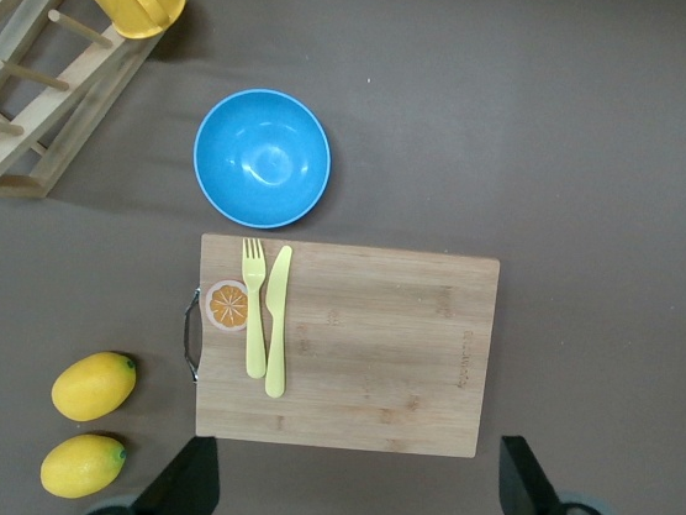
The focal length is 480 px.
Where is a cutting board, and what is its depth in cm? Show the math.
Pixel: (362, 347)
Edge pixels: (201, 335), (487, 358)
Span in pixels = √((487 − 201)² + (358 − 335)²) = 287 px
Actual span ≈ 32.5 cm
Depth = focal length × actual span / span in pixels = 480 × 32.5 / 287 = 54.4 cm
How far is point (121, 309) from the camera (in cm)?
54.3
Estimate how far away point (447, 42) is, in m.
0.510
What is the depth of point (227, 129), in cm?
48.5
